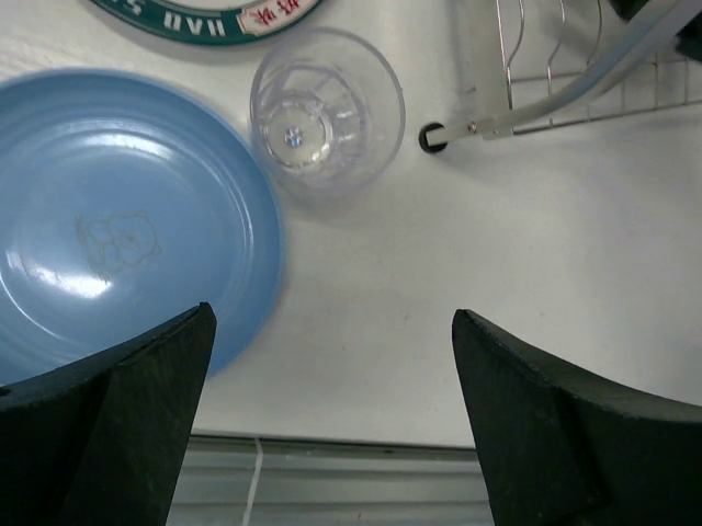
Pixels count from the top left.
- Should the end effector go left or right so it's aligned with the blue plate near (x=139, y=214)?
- My answer: left.
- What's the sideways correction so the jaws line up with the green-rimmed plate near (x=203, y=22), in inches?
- 3.4 inches to the left, roughly.
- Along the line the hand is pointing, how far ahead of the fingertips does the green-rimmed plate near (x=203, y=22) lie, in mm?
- Roughly 199 millimeters.
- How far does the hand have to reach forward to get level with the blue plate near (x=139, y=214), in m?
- Approx. 0.115 meters.
